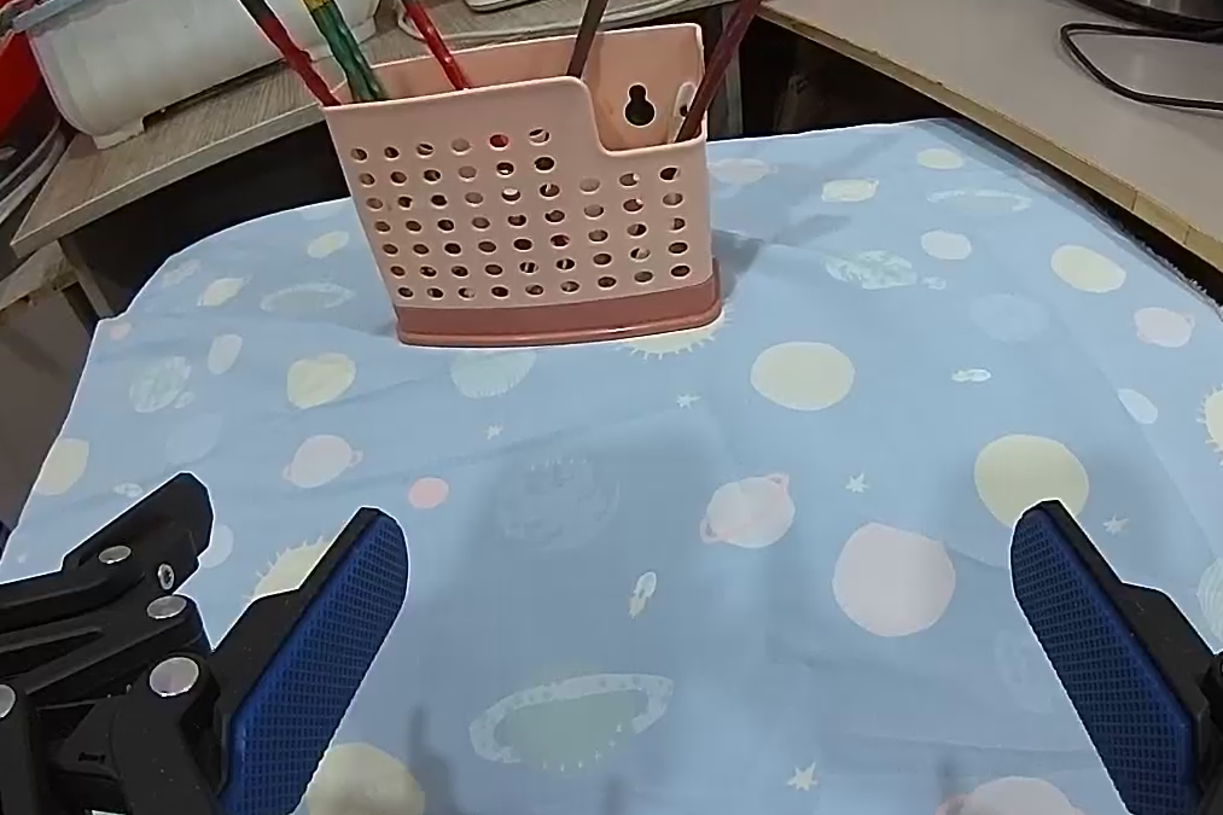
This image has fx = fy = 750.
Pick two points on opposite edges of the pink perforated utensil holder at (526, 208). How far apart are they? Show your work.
Actual size ≈ 15.9 cm
Opposite edges: (509, 44), (545, 344)
Apparent size = sqrt((545 - 509)^2 + (344 - 44)^2) = 302 px
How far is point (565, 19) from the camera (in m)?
0.65
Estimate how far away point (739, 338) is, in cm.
38.4
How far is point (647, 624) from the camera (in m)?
0.26
